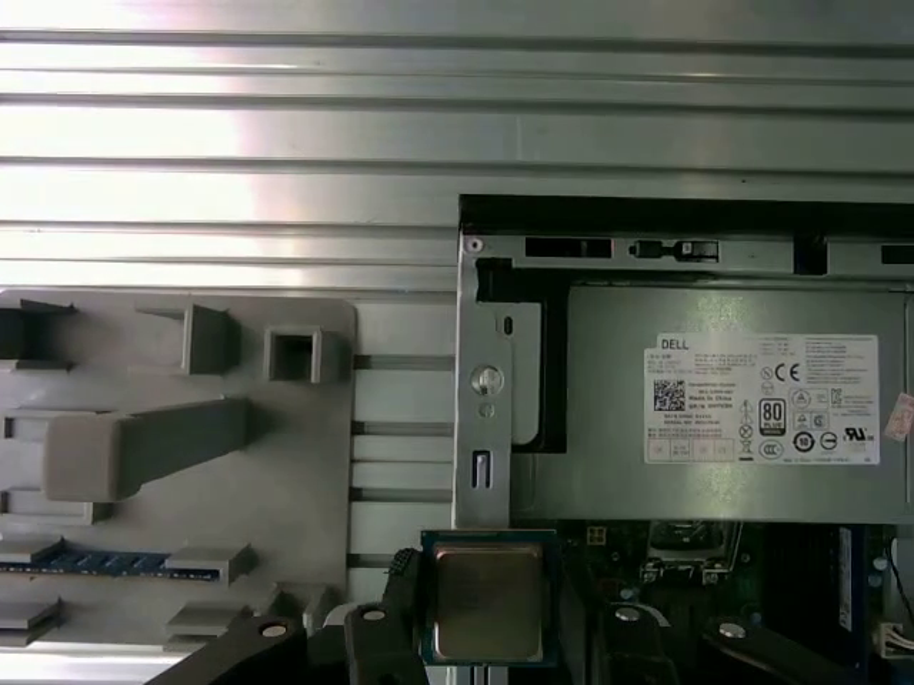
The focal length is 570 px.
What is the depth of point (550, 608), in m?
0.149
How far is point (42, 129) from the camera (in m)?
0.347
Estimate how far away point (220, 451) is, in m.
0.303
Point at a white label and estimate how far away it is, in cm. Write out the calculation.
Pixel: (744, 398)
Edges: (644, 397), (877, 399)
Size in pixels = sqrt((877 - 644)^2 + (399 - 397)^2) = 233 px
True size: about 7.7 cm
Distance from the camera = focal length * true size / size in pixels = 570 * 7.7 / 233 = 18.8 cm
